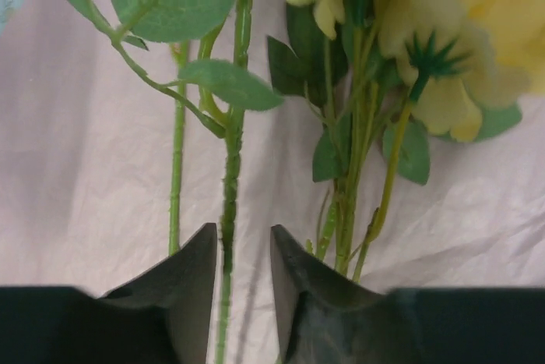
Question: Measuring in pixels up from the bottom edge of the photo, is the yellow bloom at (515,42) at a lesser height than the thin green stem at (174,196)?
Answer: no

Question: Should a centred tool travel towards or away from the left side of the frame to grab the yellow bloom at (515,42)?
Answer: away from

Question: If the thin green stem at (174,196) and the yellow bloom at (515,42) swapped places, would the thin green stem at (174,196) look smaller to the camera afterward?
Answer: no

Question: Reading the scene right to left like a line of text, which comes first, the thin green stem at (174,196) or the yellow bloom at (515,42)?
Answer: the yellow bloom

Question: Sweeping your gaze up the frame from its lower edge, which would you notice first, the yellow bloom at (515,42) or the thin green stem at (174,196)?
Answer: the thin green stem

